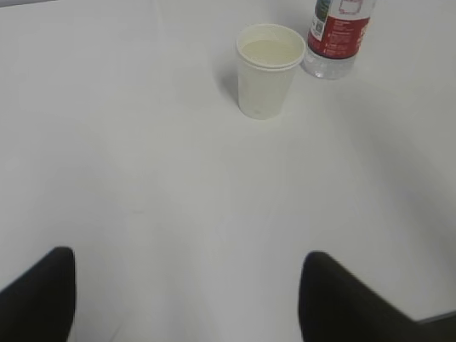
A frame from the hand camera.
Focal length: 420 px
**Question:** For alignment with the cup, how should the TCP move across and up or down in its own frame, in m?
**Answer:** 0.08 right, then 0.01 up

**Question:** Vertical offset of the bottle w.r.t. gripper axis, gripper frame. Measure in m.
**Answer:** 0.04 up

**Question:** Is the bottle sitting left or right of the fingertips?
**Answer:** right

**Question:** If the gripper moves 0.77 m in the direction it points, is it still short of the cup, or not?
**Answer:** No

**Question:** What's the along-axis gap between the gripper tips and the bottle, in m?
**Answer:** 0.40

